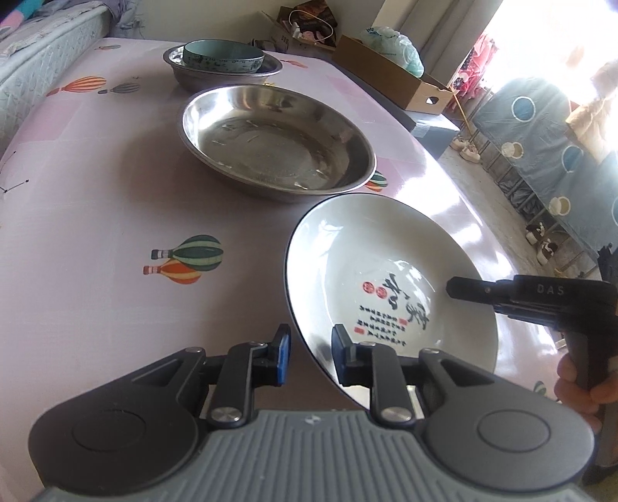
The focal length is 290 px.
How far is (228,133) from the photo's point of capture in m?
0.264

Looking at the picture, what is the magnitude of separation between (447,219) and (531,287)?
182 millimetres

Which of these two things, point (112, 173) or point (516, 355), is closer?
point (112, 173)

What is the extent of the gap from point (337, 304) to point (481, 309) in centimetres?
11.7

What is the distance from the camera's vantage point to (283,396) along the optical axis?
0.503ft

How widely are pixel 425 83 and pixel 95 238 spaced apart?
923 millimetres

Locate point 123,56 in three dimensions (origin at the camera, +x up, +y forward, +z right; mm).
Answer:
(366, 329, -335)

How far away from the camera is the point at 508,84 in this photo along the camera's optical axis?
1.513 meters

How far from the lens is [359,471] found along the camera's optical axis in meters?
0.043

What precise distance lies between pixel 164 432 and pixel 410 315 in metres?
0.180

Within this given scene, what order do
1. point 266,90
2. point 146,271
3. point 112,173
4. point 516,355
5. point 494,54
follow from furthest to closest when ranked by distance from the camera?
point 494,54 > point 266,90 > point 516,355 > point 112,173 > point 146,271

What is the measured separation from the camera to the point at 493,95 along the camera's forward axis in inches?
66.07

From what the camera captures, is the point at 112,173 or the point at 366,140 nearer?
the point at 112,173

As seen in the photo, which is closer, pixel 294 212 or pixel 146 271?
pixel 146 271

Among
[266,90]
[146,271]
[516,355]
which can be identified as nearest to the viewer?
[146,271]

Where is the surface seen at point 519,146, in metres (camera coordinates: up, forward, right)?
(0.881, 1.628, 1.571)

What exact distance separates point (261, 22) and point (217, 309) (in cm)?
192.1

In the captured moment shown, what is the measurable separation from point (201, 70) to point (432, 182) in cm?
33.6

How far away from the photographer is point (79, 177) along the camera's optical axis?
0.179 meters

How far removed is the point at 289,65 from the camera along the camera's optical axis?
484 millimetres

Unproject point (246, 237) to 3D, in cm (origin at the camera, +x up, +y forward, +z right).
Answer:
(1.9, 21.0, -4.8)

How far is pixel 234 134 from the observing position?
267 millimetres

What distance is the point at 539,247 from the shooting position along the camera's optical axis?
1562 mm
